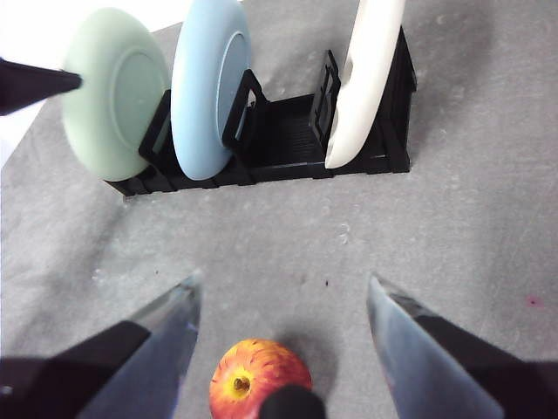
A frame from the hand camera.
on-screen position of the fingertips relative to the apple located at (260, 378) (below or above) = Above
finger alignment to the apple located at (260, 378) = Left by 0.7 in / down by 5.3 in
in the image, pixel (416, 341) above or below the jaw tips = Below
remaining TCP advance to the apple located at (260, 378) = 3.7 in
